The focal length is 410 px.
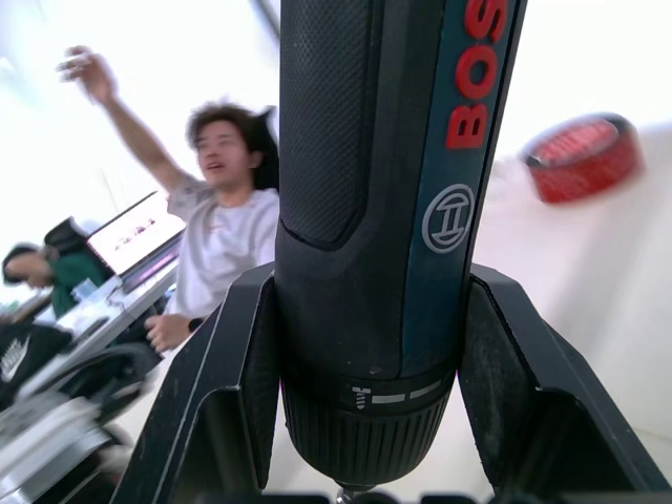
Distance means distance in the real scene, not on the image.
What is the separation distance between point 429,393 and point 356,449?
0.020 metres

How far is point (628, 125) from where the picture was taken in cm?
42.3

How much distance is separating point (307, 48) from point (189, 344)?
0.162ft

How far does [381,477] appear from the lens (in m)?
0.088

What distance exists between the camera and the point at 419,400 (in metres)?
0.078

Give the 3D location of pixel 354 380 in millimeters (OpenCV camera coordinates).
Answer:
(3, 24, 75)

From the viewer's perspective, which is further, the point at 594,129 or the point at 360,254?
the point at 594,129

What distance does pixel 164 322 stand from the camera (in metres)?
0.890

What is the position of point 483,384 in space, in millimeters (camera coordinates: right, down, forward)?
(26, 24, 73)

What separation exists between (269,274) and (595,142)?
46.9 centimetres

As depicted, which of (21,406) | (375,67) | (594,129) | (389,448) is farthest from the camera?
(594,129)

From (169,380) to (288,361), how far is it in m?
0.026

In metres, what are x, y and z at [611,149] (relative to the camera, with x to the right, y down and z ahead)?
(0.276, -0.099, 0.409)

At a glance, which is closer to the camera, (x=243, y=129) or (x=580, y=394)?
(x=580, y=394)

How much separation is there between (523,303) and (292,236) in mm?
41

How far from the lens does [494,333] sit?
6.9cm

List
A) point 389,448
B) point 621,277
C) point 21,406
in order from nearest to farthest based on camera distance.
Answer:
1. point 389,448
2. point 21,406
3. point 621,277

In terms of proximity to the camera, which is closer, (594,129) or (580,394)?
(580,394)

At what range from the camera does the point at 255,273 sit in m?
0.085

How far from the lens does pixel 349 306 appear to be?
0.069 m

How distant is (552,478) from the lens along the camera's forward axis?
6.2cm

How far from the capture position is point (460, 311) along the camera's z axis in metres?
0.076

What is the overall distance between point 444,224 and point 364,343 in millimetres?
24
